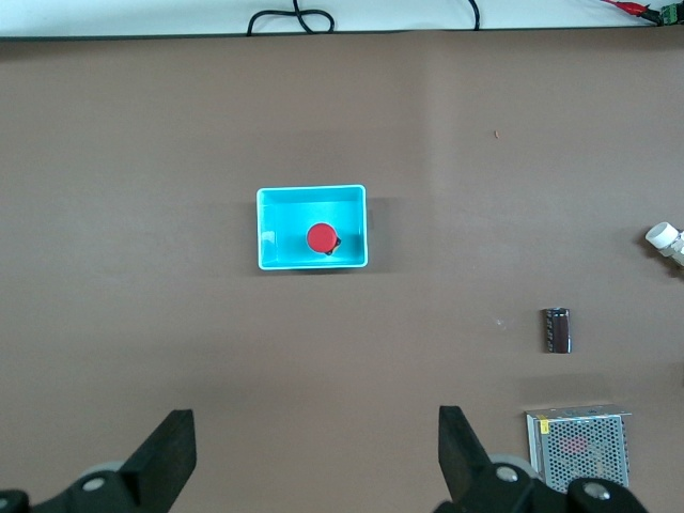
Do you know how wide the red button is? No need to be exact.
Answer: about 43 mm
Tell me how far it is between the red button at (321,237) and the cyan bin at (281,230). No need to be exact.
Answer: about 103 mm
